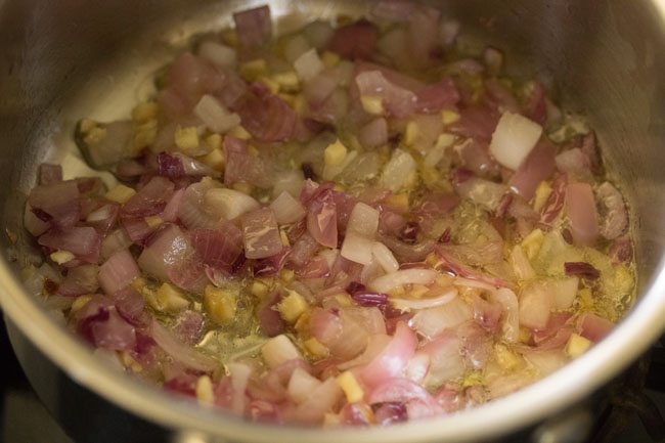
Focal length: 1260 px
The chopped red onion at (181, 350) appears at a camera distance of 0.305 m.
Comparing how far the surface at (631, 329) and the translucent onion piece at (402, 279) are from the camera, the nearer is the surface at (631, 329).
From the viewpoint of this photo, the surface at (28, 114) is 0.339 m away.
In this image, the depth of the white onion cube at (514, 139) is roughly 0.347 m.
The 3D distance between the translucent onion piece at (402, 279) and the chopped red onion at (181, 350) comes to 0.058 m.
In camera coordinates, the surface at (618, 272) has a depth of 0.327 m.
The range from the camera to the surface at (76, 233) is 0.324 m.
